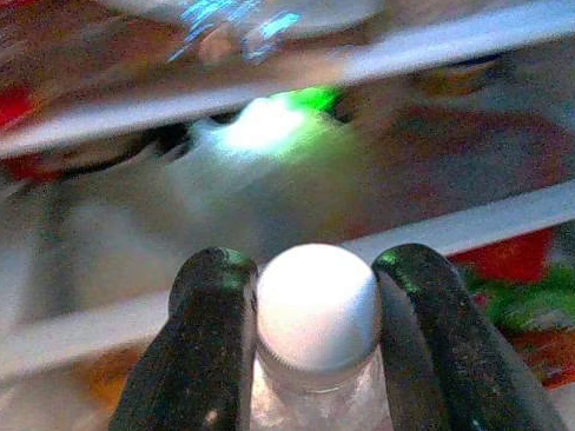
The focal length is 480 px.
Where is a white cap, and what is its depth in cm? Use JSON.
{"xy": [318, 298], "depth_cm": 9.2}
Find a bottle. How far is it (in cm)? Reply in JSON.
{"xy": [318, 392], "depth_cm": 9.7}
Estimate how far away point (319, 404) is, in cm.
10.1
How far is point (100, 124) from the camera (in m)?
0.220
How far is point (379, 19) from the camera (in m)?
0.229
